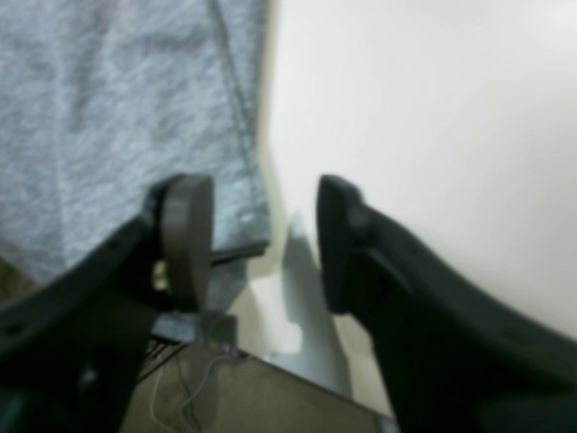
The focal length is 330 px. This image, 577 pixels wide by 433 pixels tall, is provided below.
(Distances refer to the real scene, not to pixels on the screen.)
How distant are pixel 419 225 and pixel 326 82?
0.067 metres

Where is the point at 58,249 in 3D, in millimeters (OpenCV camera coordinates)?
(-129, 18, 173)

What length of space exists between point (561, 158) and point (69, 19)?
0.712ft

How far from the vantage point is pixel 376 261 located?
7.7 centimetres

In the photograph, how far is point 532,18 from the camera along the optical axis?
118 millimetres

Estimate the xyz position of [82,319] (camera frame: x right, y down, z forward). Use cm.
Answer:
(-4.0, 2.0, 6.1)

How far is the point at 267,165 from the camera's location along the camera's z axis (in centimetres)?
14.3

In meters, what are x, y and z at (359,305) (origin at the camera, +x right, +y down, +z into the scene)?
(0.018, 0.023, 0.086)

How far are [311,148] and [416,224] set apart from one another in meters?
0.051

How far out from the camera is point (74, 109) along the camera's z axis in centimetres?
15.3

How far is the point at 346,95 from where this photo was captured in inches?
5.23

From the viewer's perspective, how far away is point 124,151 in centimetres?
14.6

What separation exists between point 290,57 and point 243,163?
1.87 inches

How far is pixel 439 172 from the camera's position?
0.128 meters

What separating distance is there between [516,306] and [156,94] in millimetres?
167

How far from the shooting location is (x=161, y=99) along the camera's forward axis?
0.141m

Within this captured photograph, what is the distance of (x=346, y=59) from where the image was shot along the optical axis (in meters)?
0.132

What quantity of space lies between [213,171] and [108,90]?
0.067 meters
